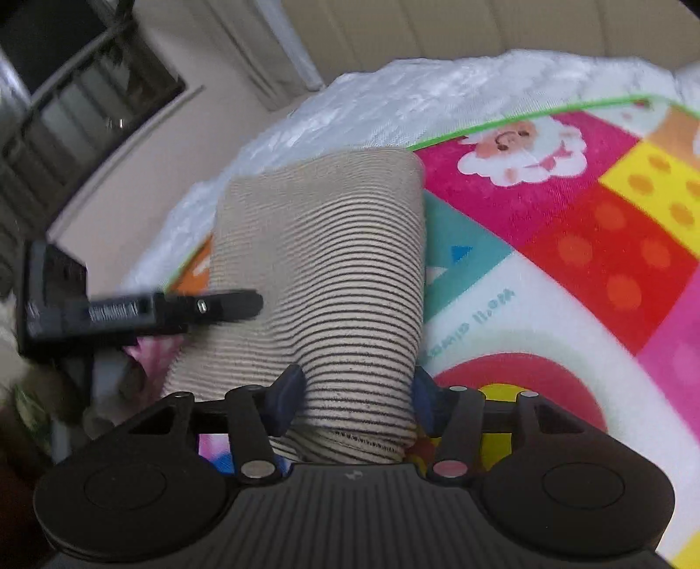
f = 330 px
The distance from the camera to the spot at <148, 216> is 128.3cm.
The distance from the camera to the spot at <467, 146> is 27.4cm.
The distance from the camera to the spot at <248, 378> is 14.3cm.
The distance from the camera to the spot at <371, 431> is 11.3cm.
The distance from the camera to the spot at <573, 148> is 21.0cm.
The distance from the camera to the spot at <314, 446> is 11.7cm.
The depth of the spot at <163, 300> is 15.0cm.
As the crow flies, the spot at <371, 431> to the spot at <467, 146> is 27.1cm.
